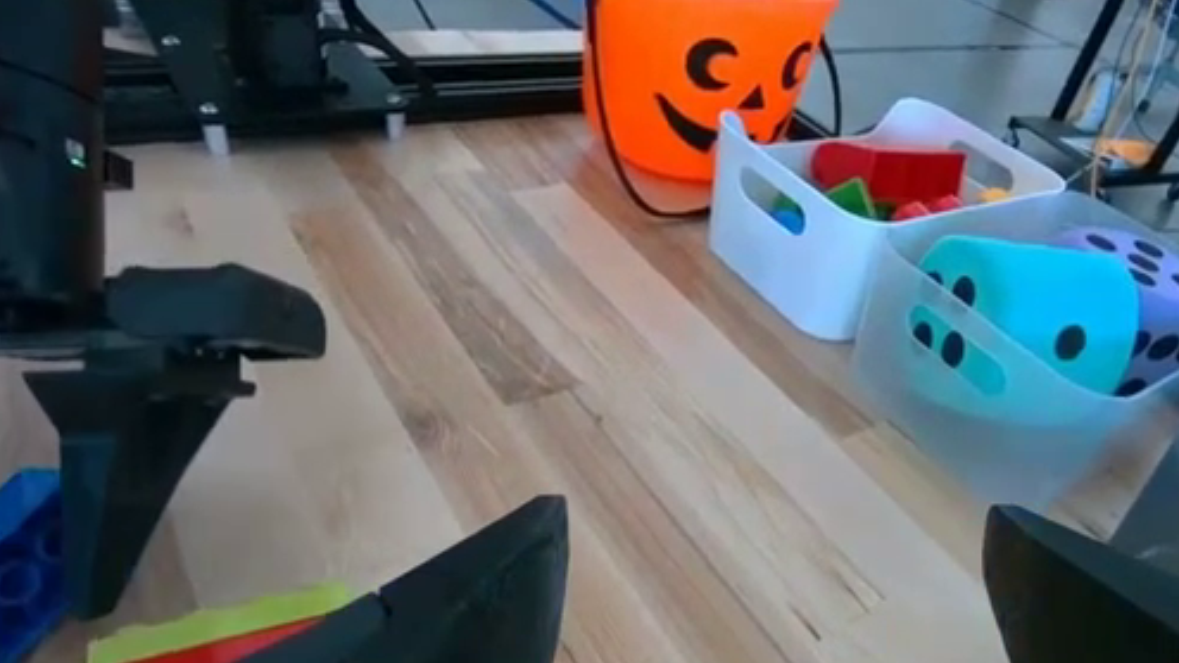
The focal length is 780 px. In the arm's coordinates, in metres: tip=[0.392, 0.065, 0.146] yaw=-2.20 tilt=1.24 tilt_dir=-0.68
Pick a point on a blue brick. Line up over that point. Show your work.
Blue brick: at (5, 573)
Going straight down, the gripper lands: below the picture
Gap right in the picture ≈ -0.195 m
Gap up in the picture ≈ 0.066 m
Picture right, in the arm's axes = (cos(yaw), sin(yaw)) = (cos(-2.20), sin(-2.20)) = (-0.589, -0.808)
Picture up, in the arm's axes = (-sin(yaw), cos(yaw)) = (0.808, -0.589)
Move = gap right * picture right + gap up * picture up = -0.195 * (-0.589, -0.808) + 0.066 * (0.808, -0.589) = (0.168, 0.119) m
New position = tip + move = (0.392, 0.065) + (0.168, 0.119) = (0.560, 0.184) m
Length of the move = sqrt(0.168^2 + 0.119^2) = 0.206 m
Lined up already (within 0.02 m)? 0.206 >= 0.02, so no
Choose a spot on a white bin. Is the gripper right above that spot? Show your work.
White bin: at (804, 267)
Going straight down, the gripper lands: below the picture
Gap right in the picture ≈ 0.062 m
Gap up in the picture ≈ 0.296 m
Picture right, in the arm's axes = (cos(yaw), sin(yaw)) = (cos(-2.20), sin(-2.20)) = (-0.589, -0.808)
Picture up, in the arm's axes = (-sin(yaw), cos(yaw)) = (0.808, -0.589)
Move = gap right * picture right + gap up * picture up = 0.062 * (-0.589, -0.808) + 0.296 * (0.808, -0.589) = (0.203, -0.224) m
New position = tip + move = (0.392, 0.065) + (0.203, -0.224) = (0.595, -0.159) m
Length of the move = sqrt(0.203^2 + (-0.224)^2) = 0.302 m
Lined up (within 0.02 m)? 0.302 >= 0.02, so no
